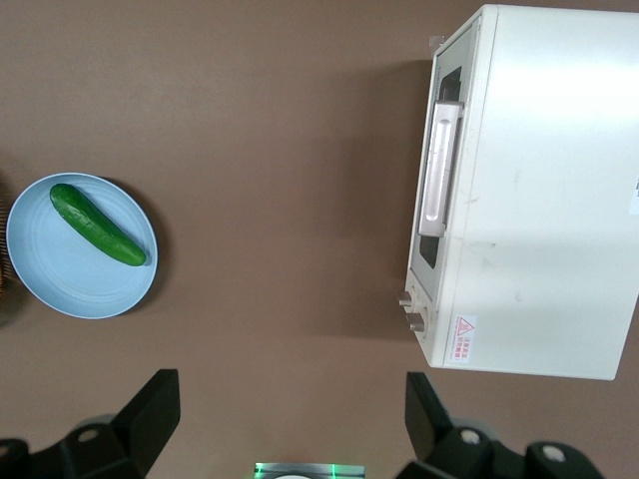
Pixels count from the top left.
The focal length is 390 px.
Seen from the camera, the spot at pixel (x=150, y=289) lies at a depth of 61.3 centimeters.
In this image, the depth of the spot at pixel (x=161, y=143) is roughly 55.8 centimeters.
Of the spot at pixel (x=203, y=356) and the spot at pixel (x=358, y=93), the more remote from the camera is the spot at pixel (x=203, y=356).
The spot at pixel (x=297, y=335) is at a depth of 63.1 centimeters.
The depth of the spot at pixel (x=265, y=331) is 62.9 centimeters.
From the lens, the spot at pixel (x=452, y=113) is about 36.8 centimeters away.
